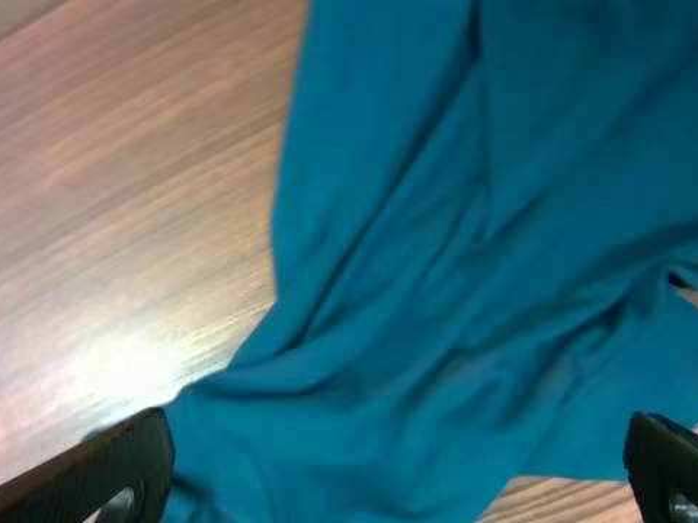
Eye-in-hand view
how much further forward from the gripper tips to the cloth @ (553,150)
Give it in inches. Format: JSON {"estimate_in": 11.5}
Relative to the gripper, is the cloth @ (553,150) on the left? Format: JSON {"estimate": false}
